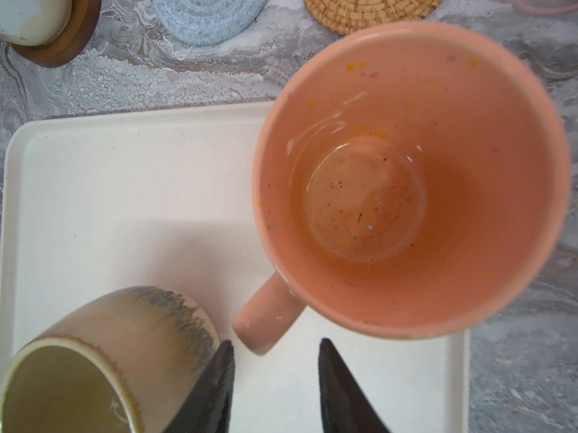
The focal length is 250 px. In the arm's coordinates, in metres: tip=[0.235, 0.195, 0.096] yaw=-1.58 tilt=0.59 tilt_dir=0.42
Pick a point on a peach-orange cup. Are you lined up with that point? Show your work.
Peach-orange cup: at (411, 178)
Where the gripper would land: (271, 353)
Error right in the picture ≈ 0.069 m
Error up in the picture ≈ 0.074 m
Picture right, in the arm's axes = (cos(yaw), sin(yaw)) = (cos(-1.58), sin(-1.58)) = (-0.009, -1.000)
Picture up, in the arm's axes = (-sin(yaw), cos(yaw)) = (1.000, -0.009)
Move = error right × picture right + error up × picture up = 0.069 × (-0.009, -1.000) + 0.074 × (1.000, -0.009) = (0.073, -0.070) m
Goal = tip + move = (0.235, 0.195) + (0.073, -0.070) = (0.308, 0.125) m
Distance to move = √(0.073² + (-0.070)²) = 0.101 m
Lined up (within 0.02 m)? 0.101 ≥ 0.02, so no
